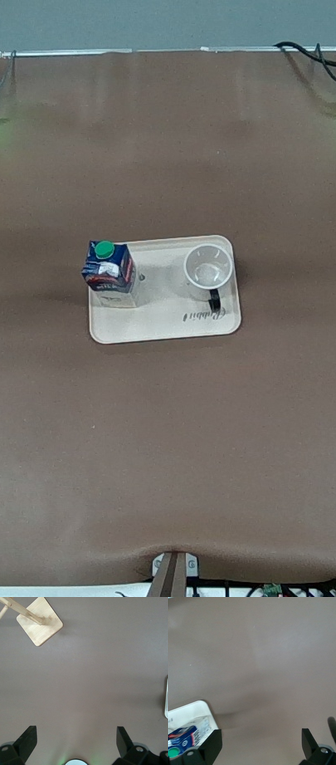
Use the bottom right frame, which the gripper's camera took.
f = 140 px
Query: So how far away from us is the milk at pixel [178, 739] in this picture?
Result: The milk at pixel [178, 739] appears at a camera distance of 43.5 cm.
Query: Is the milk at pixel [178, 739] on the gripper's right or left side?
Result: The lateral correction needed for the milk at pixel [178, 739] is to the left.
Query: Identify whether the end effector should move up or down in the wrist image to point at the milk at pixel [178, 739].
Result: As shown by the wrist cam, the gripper reaches the milk at pixel [178, 739] in aim by moving down.
